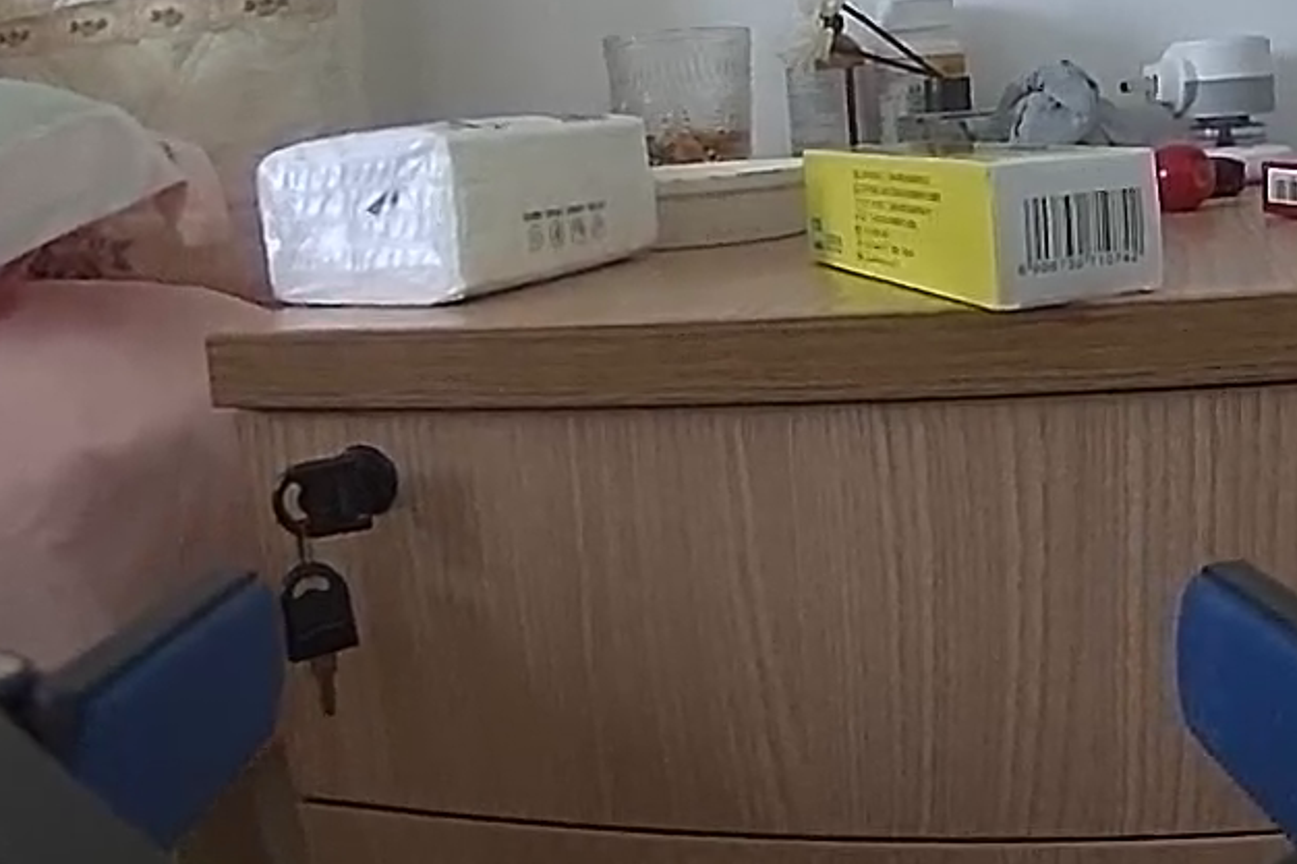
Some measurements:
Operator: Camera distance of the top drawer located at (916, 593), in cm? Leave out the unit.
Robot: 43.2
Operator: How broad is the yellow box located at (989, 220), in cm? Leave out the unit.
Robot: 4.4
